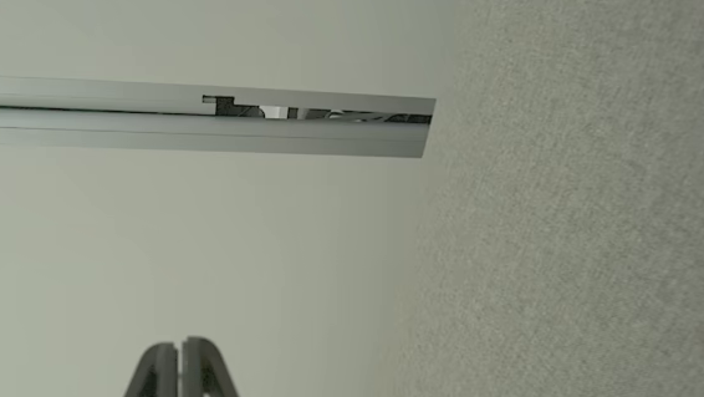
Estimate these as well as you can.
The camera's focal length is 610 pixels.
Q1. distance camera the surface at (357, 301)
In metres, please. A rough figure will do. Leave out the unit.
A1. 0.79

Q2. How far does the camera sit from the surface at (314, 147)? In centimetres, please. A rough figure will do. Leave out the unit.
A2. 72

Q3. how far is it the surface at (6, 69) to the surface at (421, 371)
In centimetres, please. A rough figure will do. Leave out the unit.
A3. 53

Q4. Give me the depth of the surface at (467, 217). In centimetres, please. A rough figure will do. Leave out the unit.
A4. 33

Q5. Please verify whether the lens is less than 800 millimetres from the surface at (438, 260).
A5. Yes

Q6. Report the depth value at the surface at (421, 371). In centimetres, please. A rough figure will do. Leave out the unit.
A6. 36

